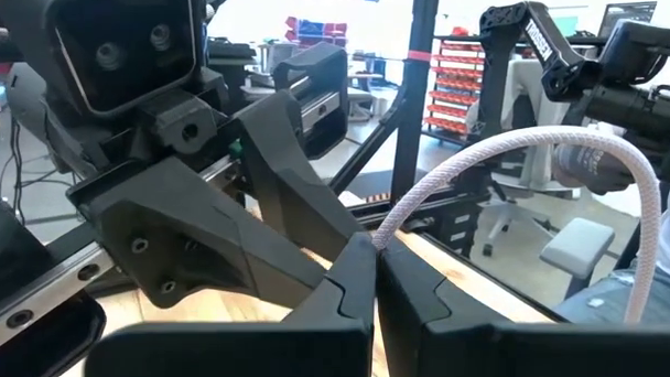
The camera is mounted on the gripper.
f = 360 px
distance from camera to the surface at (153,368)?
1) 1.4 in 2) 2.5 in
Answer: 1
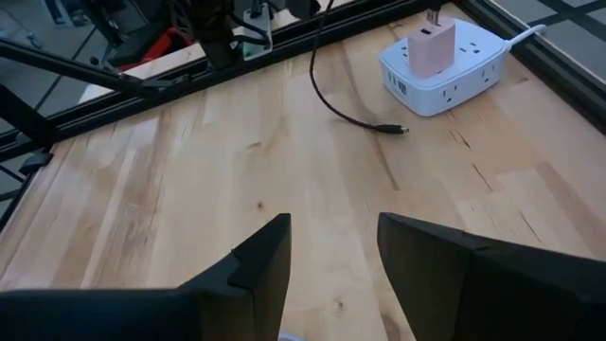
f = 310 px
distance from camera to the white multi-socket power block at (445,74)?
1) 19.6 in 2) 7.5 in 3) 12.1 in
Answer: 3
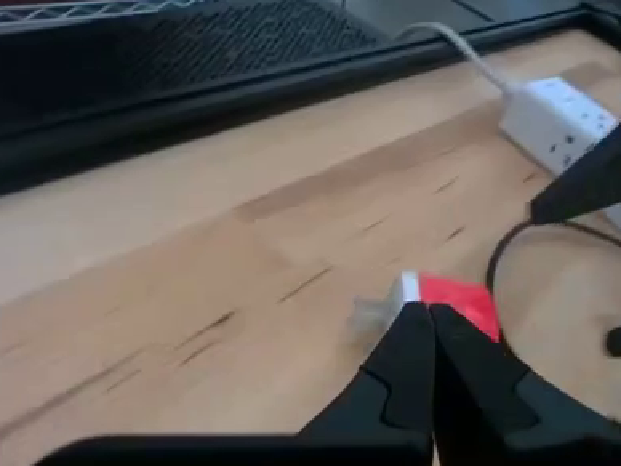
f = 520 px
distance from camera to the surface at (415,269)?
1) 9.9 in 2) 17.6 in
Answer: 1
